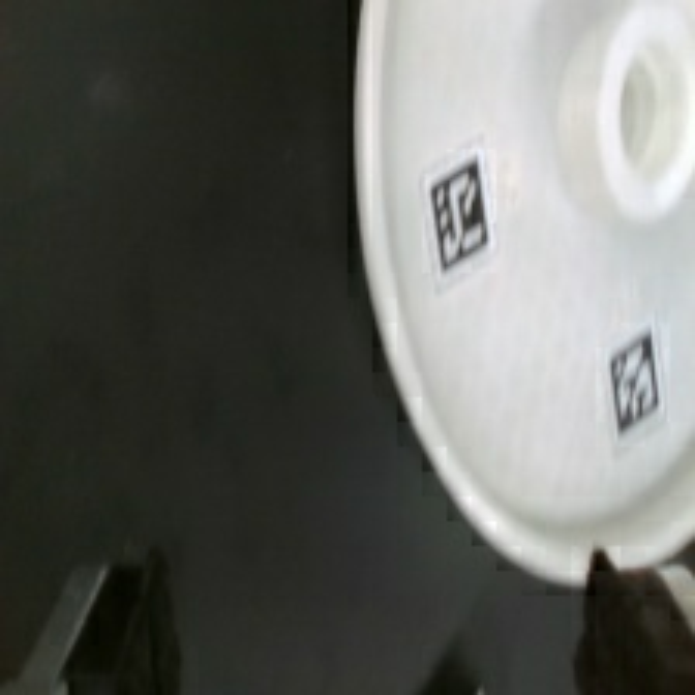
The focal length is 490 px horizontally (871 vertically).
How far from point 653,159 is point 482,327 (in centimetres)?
7.0

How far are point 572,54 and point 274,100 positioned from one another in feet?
0.37

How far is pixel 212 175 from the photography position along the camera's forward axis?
178 mm

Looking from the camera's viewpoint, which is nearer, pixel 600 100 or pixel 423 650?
pixel 600 100

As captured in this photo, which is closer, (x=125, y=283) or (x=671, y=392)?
(x=125, y=283)

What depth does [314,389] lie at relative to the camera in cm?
19.0

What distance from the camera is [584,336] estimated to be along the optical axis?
198 millimetres

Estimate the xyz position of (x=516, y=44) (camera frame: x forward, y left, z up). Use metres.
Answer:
(0.185, -0.062, 0.063)

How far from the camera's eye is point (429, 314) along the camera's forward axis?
0.19 m

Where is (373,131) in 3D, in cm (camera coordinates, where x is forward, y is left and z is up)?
(16.7, -0.7, 4.0)

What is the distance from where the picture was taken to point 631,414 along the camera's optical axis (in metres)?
0.20

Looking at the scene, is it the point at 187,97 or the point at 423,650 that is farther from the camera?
the point at 423,650

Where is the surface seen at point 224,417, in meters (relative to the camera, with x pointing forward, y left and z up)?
(0.186, 0.048, -0.016)

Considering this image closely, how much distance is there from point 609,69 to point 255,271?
0.424 ft

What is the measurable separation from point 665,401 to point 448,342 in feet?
0.31

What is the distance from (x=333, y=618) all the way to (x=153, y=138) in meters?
0.12

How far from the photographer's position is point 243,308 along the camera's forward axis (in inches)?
7.24

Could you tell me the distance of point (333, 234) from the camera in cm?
18.6

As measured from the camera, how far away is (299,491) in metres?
0.19

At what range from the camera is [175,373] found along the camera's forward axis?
0.18 meters

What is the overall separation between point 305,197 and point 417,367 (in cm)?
5.5
